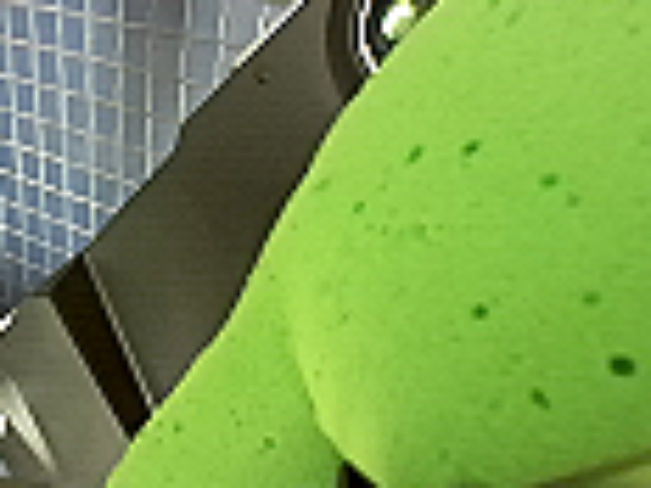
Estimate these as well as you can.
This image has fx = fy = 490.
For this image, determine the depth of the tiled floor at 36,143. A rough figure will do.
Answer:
29 in
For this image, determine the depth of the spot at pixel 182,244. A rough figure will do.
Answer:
15 in
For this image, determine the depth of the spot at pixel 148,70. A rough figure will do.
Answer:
25 in
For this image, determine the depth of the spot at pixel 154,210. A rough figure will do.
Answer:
15 in
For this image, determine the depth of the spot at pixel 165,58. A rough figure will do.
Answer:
24 in
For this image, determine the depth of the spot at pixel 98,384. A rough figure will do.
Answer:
16 in
